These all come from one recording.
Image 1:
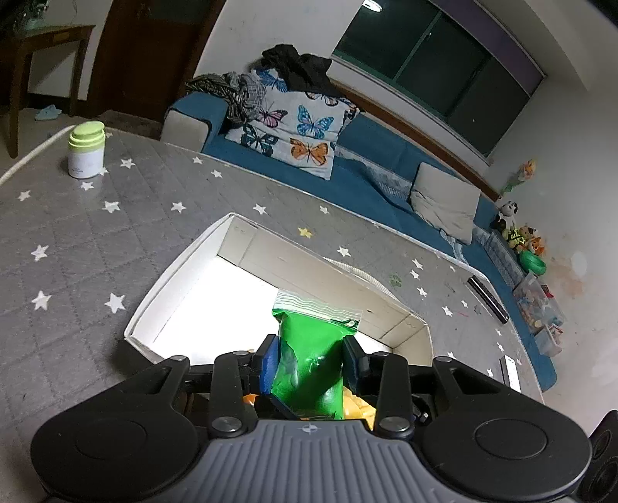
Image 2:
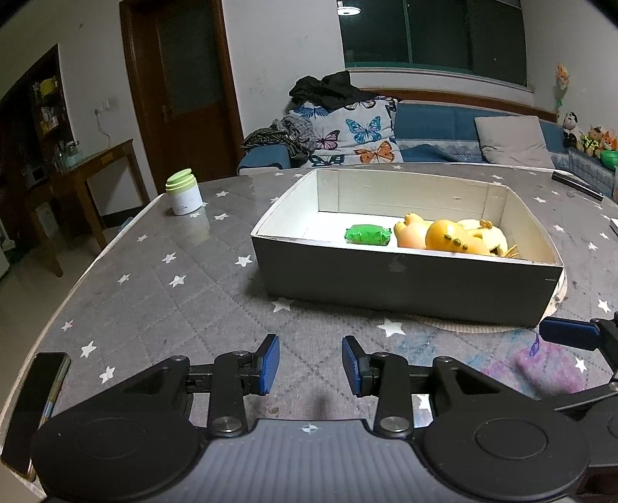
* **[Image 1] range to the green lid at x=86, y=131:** 0.28 m
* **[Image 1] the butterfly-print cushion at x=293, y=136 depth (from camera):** 1.42 m
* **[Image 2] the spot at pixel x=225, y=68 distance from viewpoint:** 1.59 m
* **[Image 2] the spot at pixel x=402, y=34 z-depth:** 1.85 m
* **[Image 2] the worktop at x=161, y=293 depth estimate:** 0.32 m
